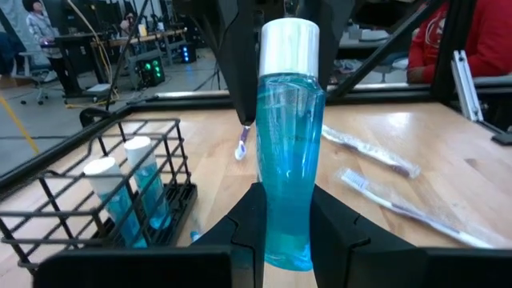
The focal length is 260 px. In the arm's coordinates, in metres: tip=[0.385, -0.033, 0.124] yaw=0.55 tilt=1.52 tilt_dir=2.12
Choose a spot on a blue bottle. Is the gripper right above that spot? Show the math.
Blue bottle: pixel (290, 92)
Going straight down, the gripper lands at: (282, 191)
Gap right in the image ≈ 0.005 m
Gap up in the image ≈ -0.002 m
Image right, in the arm's axes = (cos(yaw), sin(yaw)) = (cos(0.55), sin(0.55)) = (0.853, 0.523)
Image up, in the arm's axes = (-sin(yaw), cos(yaw)) = (-0.523, 0.853)
Move = gap right * image right + gap up * image up = 0.005 * (0.853, 0.523) + (-0.002) * (-0.523, 0.853) = (0.005, 0.001) m
Target = tip + move = (0.385, -0.033) + (0.005, 0.001) = (0.390, -0.032) m
Length of the move = sqrt(0.005^2 + 0.001^2) = 0.005 m
Lined up (within 0.02 m)? 0.005 < 0.02, so yes
